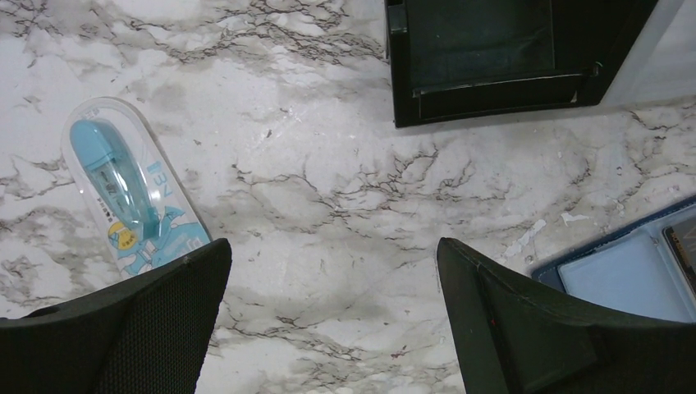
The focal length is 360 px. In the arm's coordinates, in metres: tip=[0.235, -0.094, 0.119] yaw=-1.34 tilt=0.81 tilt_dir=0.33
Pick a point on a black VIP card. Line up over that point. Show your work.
Black VIP card: pixel (679, 233)
Where the gripper would land: (355, 216)
Gap right in the image ~ 0.211 m
Gap up in the image ~ -0.010 m
Image right, in the arm's axes = (cos(yaw), sin(yaw)) = (cos(-1.34), sin(-1.34)) = (0.229, -0.973)
Image up, in the arm's axes = (-sin(yaw), cos(yaw)) = (0.973, 0.229)
Move = gap right * image right + gap up * image up = 0.211 * (0.229, -0.973) + (-0.010) * (0.973, 0.229) = (0.039, -0.208) m
Goal = tip + move = (0.235, -0.094) + (0.039, -0.208) = (0.274, -0.302) m
Distance to move = sqrt(0.039**2 + (-0.208)**2) = 0.212 m
Lined up before moving (within 0.02 m)? 0.212 >= 0.02, so no
